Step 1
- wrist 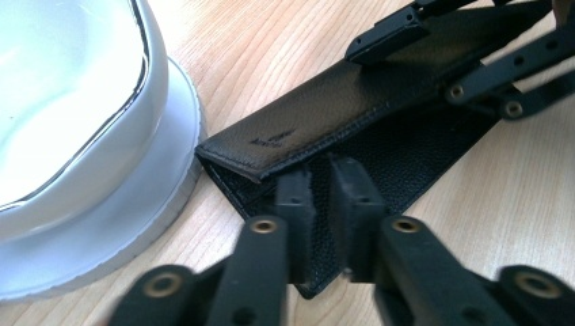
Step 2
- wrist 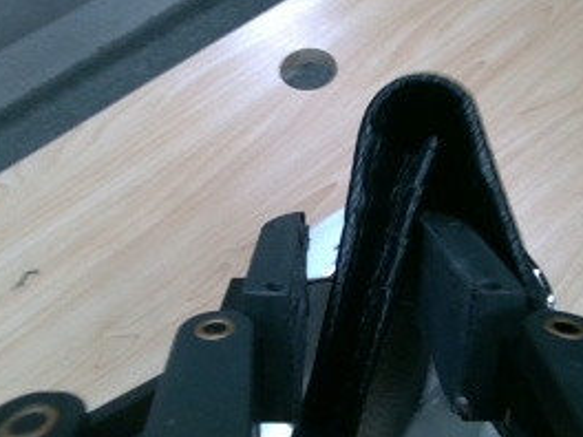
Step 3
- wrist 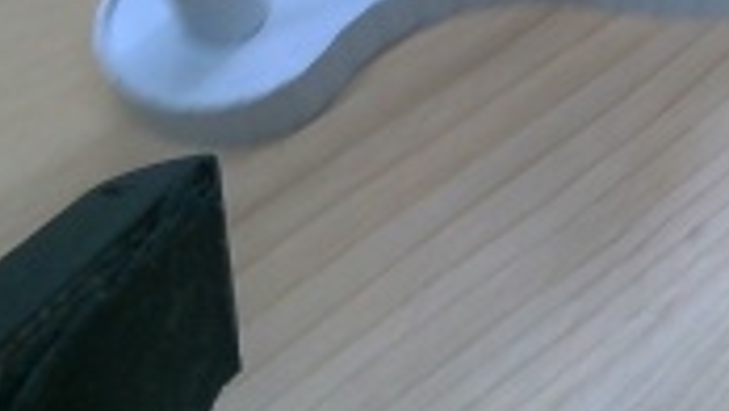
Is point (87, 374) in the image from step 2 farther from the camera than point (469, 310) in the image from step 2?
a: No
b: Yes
b
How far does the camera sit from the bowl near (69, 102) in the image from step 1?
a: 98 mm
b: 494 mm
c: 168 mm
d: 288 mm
c
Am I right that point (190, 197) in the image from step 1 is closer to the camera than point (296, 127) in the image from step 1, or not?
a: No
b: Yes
a
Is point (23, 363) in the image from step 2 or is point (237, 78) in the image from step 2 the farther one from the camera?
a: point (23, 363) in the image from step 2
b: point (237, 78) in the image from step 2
b
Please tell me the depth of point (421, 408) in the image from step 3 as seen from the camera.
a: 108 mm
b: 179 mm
b
